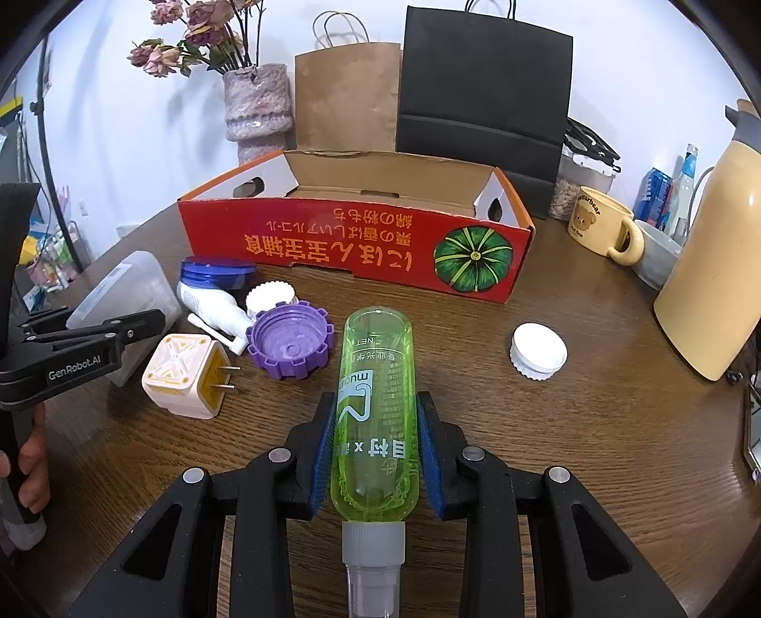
Seen from the camera, the offset of the blue lid located at (217,280) from the open red cardboard box located at (352,243) is 10 cm to the left, 3 cm down and 2 cm back.
If the white spray bottle located at (214,304) were picked up and set down at the green bottle located at (376,381), it would have traveled across the image to the right.
To place the white spray bottle located at (214,304) at the bear mug, the robot would have to move it horizontally to the right in the image.
Horizontal move in the image needed to bring the open red cardboard box located at (352,243) to the cream plug adapter: left.
Horizontal move in the image needed to bring the white cap located at (539,351) to the blue lid located at (217,280): left.
